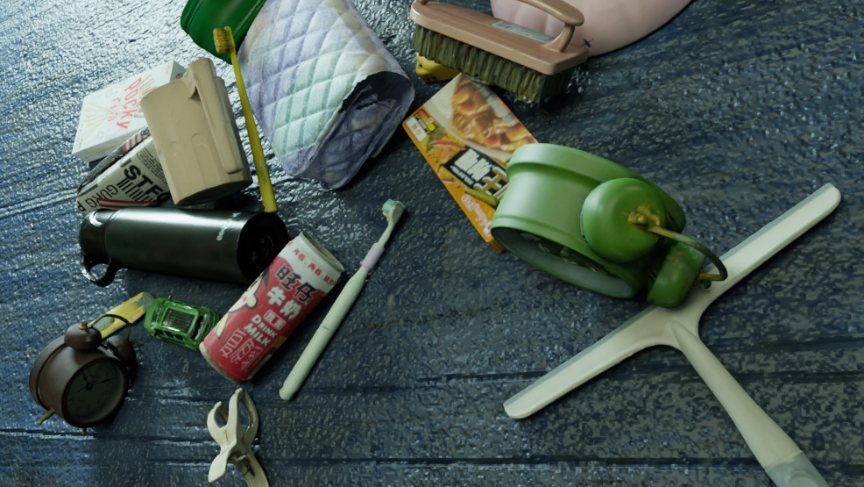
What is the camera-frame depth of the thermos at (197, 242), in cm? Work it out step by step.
Edges: (79, 245), (288, 242)
Actual span across the line of sight ≈ 20.2 cm
Span in the image = √((288 − 79)² + (245 − 242)²) = 209 px
Focal length ≈ 800 px
Depth = focal length × actual span / span in the image = 800 × 20.2 / 209 = 77.3 cm
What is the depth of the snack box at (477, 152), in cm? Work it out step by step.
Edges: (406, 118), (503, 250)
Actual span across the line of sight ≈ 13.0 cm
Span in the image = √((503 − 406)² + (250 − 118)²) = 164 px
Depth = focal length × actual span / span in the image = 800 × 13.0 / 164 = 63.4 cm
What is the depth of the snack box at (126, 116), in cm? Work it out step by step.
Edges: (72, 149), (185, 69)
Actual span across the line of sight ≈ 16.3 cm
Span in the image = √((185 − 72)² + (149 − 69)²) = 138 px
Depth = focal length × actual span / span in the image = 800 × 16.3 / 138 = 94.5 cm
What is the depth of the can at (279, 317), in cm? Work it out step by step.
Edges: (326, 248), (217, 371)
Actual span across the line of sight ≈ 14.0 cm
Span in the image = √((326 − 217)² + (371 − 248)²) = 164 px
Depth = focal length × actual span / span in the image = 800 × 14.0 / 164 = 68.3 cm
